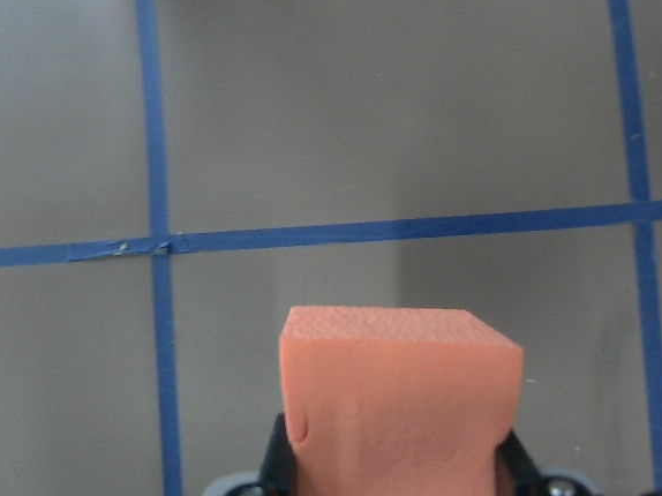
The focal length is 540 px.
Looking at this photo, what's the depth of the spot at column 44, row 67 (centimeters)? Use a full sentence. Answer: The range from the camera to the spot at column 44, row 67 is 29.0 cm.
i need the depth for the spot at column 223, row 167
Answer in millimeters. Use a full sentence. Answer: The spot at column 223, row 167 has a depth from the camera of 278 mm.
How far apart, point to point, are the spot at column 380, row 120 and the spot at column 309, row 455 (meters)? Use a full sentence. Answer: The distance separating the spot at column 380, row 120 and the spot at column 309, row 455 is roughly 0.185 m.
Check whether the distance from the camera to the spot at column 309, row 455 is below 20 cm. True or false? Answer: True
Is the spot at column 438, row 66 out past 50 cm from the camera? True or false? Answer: False
